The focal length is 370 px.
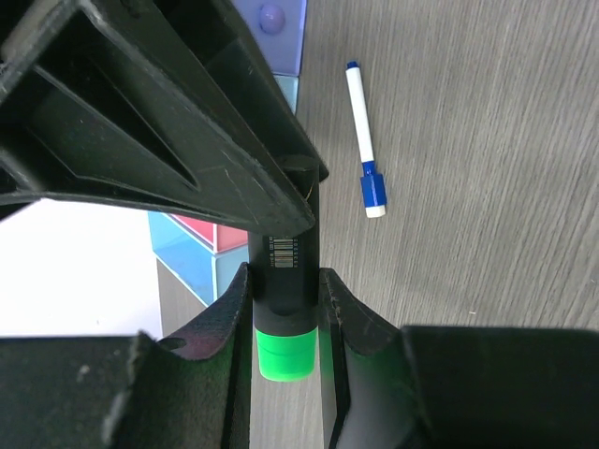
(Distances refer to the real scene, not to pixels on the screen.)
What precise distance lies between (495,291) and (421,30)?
0.17 m

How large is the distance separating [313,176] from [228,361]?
0.238ft

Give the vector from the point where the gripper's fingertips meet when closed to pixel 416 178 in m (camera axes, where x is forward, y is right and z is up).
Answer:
(0.098, 0.081, 0.051)

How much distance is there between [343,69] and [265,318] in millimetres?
208

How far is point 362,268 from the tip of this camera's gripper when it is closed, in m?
0.16

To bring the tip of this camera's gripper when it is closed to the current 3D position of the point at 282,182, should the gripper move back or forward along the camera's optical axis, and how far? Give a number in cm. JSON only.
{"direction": "back", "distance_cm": 4.0}

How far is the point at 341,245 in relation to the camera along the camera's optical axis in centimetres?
31.1

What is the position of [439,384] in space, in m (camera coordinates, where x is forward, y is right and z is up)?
(0.036, 0.014, -0.016)

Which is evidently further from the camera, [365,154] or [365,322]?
[365,154]

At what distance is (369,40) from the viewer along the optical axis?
9.90 inches

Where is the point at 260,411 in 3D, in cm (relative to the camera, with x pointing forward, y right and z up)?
(48.1, -5.2, -24.3)

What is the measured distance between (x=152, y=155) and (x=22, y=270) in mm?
565

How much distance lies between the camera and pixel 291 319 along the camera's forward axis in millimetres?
135

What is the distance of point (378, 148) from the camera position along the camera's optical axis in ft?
0.86

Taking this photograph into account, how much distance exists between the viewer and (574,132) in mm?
178

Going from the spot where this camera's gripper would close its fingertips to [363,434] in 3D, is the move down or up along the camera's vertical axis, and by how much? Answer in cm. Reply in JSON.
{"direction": "down", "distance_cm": 1.9}

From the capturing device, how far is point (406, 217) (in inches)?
10.17

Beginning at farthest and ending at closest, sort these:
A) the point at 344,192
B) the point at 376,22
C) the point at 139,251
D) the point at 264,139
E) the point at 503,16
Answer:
1. the point at 139,251
2. the point at 344,192
3. the point at 376,22
4. the point at 503,16
5. the point at 264,139

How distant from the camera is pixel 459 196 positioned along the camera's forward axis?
22.8 cm

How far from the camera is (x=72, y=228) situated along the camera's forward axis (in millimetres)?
556

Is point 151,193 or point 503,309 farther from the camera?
point 503,309

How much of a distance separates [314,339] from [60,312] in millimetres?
594

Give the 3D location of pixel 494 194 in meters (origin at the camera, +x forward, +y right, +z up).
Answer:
(0.212, 0.113, 0.019)

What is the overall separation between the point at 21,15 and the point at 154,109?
3.9 centimetres

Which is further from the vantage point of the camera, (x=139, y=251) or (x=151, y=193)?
(x=139, y=251)

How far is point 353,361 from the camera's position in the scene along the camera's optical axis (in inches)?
2.48

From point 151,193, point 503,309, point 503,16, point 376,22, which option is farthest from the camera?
point 376,22
